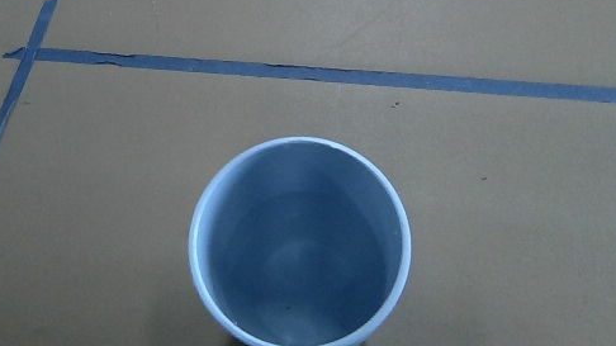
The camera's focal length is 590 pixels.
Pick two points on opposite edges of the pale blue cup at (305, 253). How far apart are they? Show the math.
Actual size: about 7.8 cm
Edges: (221, 169), (378, 326)
Size in pixels = sqrt((378 - 221)^2 + (326 - 169)^2) = 222 px
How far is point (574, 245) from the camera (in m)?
0.299
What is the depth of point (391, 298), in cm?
19.3
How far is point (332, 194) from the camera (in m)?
0.249
